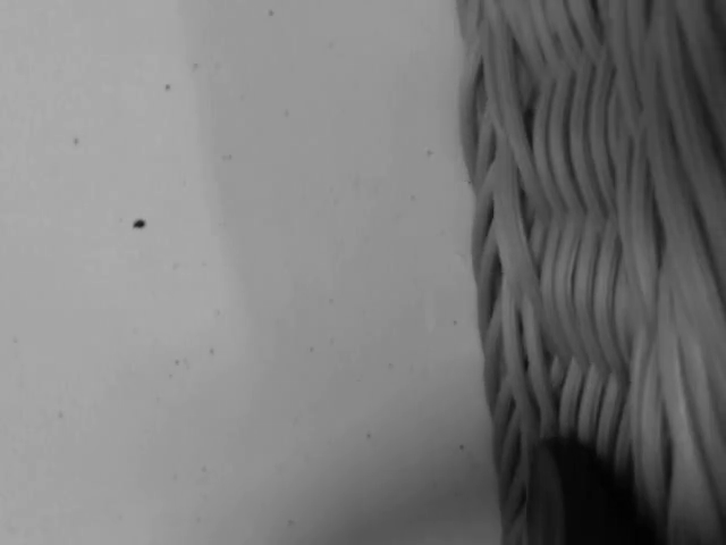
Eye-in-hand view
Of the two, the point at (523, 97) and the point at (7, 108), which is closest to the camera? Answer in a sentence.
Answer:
It looks like the point at (7, 108) is nearer.
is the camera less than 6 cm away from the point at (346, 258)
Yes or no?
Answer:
No
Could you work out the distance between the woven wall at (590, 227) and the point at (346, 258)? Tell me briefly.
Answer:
Close to 4.3 cm.
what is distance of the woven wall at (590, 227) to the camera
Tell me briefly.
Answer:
11.5 cm or so.
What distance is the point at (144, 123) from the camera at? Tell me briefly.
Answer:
10.9 cm.
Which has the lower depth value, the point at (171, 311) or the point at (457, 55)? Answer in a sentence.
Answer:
The point at (171, 311) is closer to the camera.
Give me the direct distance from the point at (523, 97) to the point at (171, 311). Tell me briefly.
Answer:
roughly 7.1 cm
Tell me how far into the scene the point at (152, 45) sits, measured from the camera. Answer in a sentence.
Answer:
The camera is 10.8 cm from the point at (152, 45).
